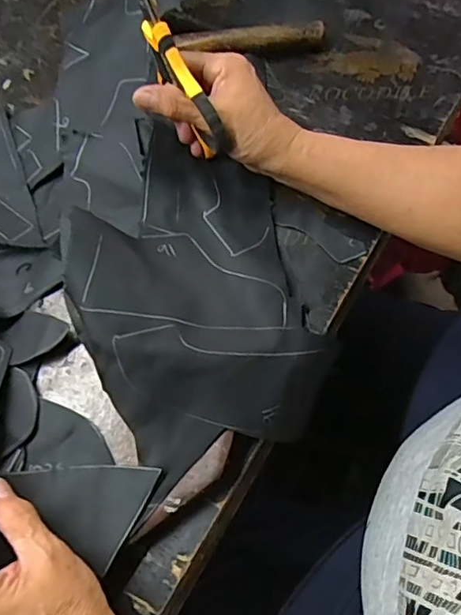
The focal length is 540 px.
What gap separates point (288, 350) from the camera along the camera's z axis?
390 millimetres

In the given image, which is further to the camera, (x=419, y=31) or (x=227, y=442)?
(x=419, y=31)

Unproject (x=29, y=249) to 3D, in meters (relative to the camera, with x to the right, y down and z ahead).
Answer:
(-0.158, -0.045, 0.440)

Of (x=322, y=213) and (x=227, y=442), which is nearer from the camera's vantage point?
(x=227, y=442)

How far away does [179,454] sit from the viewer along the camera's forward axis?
0.36 meters

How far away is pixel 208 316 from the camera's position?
1.276 ft

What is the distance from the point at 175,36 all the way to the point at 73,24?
4.23 inches

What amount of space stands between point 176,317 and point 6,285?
15.3 centimetres

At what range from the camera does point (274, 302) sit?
0.41 meters

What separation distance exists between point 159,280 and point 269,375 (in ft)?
0.34

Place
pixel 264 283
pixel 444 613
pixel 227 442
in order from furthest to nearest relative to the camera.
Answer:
pixel 264 283, pixel 227 442, pixel 444 613

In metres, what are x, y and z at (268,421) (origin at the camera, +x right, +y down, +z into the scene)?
(0.028, 0.082, 0.382)

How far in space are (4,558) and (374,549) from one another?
25.0 centimetres

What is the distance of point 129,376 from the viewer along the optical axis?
35.4 centimetres

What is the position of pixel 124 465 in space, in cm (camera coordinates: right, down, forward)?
(-7.0, 10.6, 36.6)

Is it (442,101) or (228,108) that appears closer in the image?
(228,108)

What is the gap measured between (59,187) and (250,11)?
0.874 ft

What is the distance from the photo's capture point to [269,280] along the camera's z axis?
0.41 m

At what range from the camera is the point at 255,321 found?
0.40 metres

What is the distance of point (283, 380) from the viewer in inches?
15.25

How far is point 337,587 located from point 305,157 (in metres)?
0.35

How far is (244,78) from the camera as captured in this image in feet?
1.34

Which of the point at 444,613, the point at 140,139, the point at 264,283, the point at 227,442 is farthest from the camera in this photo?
the point at 140,139
